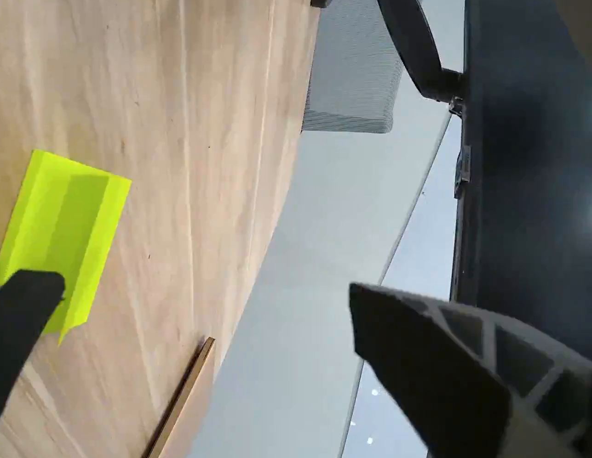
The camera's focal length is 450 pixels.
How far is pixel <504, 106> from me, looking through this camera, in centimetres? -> 47.4 centimetres
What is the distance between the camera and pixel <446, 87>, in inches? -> 24.2 inches
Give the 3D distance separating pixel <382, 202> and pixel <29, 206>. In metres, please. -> 2.496 metres
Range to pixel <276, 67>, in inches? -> 19.7 inches
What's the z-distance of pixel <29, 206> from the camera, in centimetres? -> 14.6 centimetres
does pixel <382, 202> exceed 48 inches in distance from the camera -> Yes
